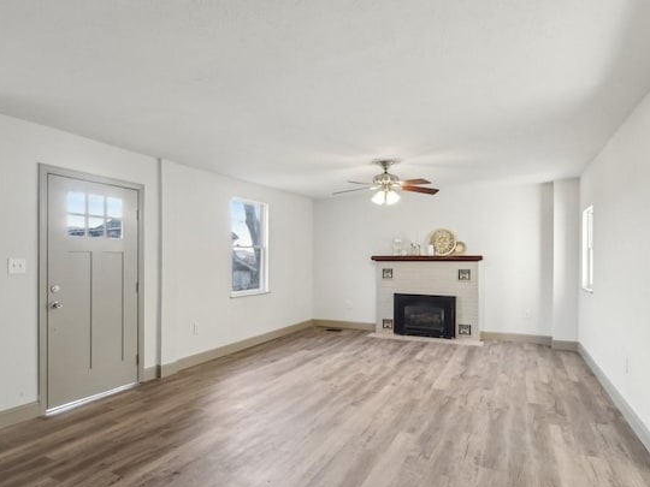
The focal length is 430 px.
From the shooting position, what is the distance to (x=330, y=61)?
2.36 m

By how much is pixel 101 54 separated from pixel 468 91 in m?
2.18

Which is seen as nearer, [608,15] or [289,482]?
[608,15]

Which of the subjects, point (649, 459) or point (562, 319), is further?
point (562, 319)

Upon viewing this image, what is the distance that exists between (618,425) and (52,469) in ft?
13.0

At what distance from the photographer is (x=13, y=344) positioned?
328cm

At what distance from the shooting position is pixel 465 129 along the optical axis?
355cm

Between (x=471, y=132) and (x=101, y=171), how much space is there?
11.1ft

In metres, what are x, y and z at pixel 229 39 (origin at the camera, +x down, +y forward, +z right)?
(-1.01, 2.12, -0.47)

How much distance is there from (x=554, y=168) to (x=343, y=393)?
3625 mm

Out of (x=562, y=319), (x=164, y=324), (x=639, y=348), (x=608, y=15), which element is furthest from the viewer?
(x=562, y=319)

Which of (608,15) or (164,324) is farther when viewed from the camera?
(164,324)

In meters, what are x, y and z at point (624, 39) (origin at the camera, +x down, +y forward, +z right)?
(-1.00, 2.09, 1.46)

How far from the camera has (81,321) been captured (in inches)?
150

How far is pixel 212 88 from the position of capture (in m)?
2.74

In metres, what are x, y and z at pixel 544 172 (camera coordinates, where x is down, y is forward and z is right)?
(-0.88, 5.33, 2.74)

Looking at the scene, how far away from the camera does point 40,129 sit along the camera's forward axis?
3.49m

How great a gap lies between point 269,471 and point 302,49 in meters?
2.40

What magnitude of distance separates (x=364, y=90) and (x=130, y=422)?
119 inches

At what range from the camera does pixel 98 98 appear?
2.89 metres

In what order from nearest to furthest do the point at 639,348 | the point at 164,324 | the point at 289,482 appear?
the point at 289,482, the point at 639,348, the point at 164,324

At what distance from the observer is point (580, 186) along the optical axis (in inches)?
220

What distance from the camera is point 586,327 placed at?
16.8 feet
